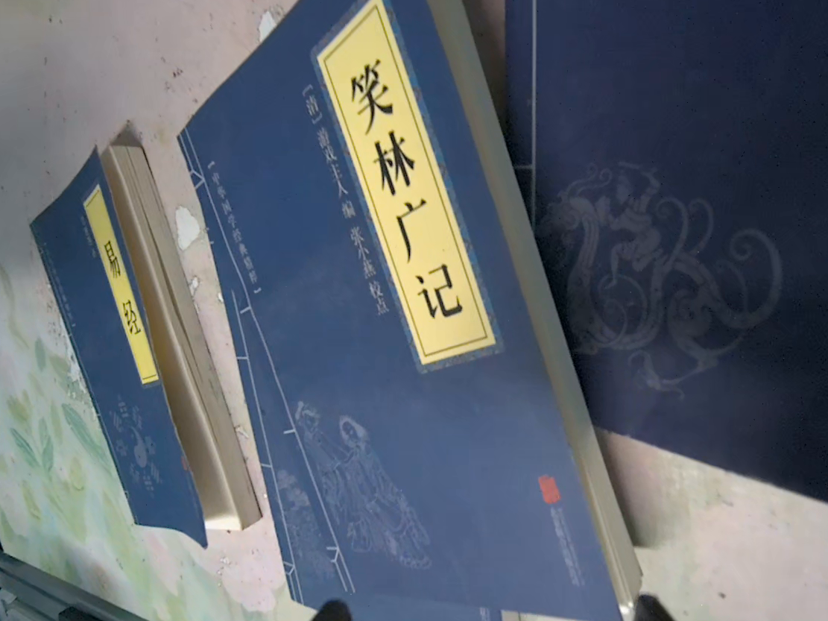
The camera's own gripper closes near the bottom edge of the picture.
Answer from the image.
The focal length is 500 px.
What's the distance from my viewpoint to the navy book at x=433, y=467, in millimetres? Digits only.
165
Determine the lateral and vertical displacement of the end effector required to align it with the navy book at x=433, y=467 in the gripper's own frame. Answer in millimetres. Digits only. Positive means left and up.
[15, -23]
